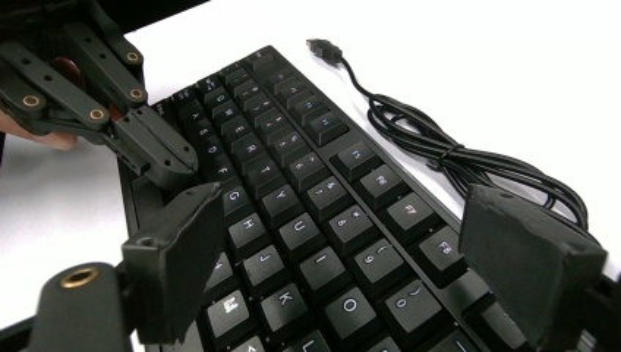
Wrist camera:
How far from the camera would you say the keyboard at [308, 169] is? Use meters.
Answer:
0.150 meters
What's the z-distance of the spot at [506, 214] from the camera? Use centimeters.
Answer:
7.2 centimeters
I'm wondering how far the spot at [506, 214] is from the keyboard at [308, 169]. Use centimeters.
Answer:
9.1 centimeters
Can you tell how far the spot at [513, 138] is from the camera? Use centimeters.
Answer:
16.5 centimeters
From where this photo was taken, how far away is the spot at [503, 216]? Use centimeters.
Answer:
7.3 centimeters
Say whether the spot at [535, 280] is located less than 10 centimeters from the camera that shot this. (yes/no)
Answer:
yes
